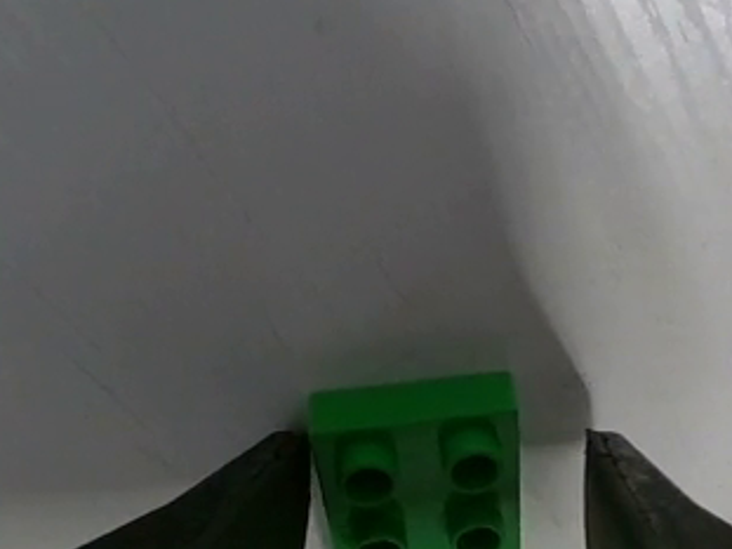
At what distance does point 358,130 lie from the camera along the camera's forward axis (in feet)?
0.403

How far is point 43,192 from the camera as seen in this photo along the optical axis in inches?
4.99

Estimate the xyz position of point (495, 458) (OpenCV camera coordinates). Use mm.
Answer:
(20, 28, 138)

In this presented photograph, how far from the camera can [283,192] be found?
0.127 meters

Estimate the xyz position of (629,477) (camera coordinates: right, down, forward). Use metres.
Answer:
(0.034, 0.026, 0.113)

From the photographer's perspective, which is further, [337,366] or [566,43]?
[337,366]

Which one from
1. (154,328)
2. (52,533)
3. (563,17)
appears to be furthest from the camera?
(52,533)

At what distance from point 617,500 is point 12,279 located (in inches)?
3.42

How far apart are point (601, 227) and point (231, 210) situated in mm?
52

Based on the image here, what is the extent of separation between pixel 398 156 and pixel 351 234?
0.013 meters

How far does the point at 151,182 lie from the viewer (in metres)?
0.126

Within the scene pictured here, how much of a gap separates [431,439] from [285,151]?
0.049 m

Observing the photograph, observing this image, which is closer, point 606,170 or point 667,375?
point 606,170

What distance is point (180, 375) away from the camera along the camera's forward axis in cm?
14.3

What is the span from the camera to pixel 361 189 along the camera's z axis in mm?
128

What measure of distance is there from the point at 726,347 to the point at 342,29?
0.259 feet

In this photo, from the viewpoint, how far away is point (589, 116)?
122mm

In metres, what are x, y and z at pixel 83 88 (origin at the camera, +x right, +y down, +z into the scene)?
(-0.034, -0.022, 0.119)

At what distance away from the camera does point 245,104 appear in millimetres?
121

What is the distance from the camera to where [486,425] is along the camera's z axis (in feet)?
0.460

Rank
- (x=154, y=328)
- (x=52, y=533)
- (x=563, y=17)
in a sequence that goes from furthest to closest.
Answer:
(x=52, y=533), (x=154, y=328), (x=563, y=17)

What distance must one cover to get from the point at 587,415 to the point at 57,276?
0.277 feet
